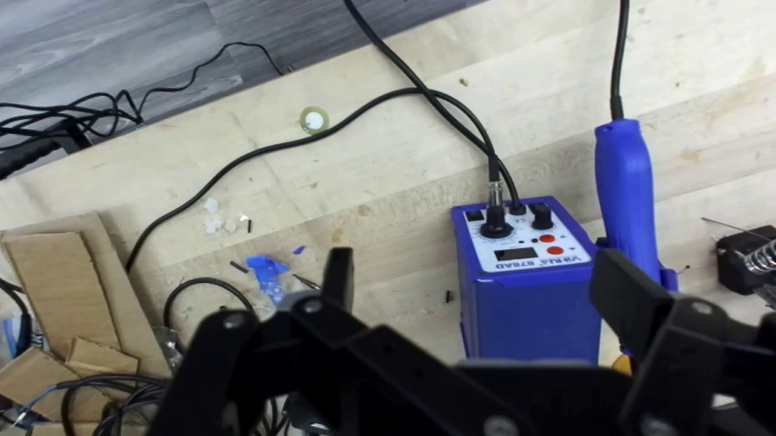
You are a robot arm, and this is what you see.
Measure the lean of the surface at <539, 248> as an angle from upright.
2 degrees
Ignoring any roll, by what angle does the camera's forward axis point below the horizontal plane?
67 degrees
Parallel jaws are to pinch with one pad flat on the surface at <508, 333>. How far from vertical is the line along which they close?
3 degrees
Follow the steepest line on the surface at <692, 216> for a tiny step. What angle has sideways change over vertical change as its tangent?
90 degrees
